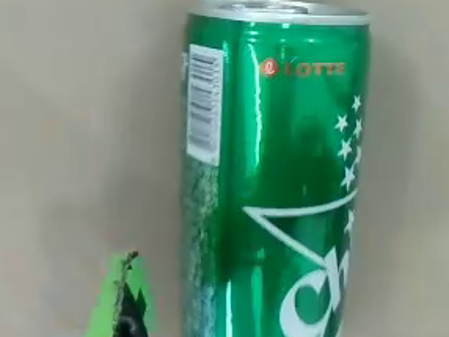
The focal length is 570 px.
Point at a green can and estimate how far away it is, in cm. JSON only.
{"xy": [267, 209], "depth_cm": 14.2}
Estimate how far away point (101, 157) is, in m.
0.186
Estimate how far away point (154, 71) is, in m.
0.182
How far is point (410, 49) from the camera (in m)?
0.193
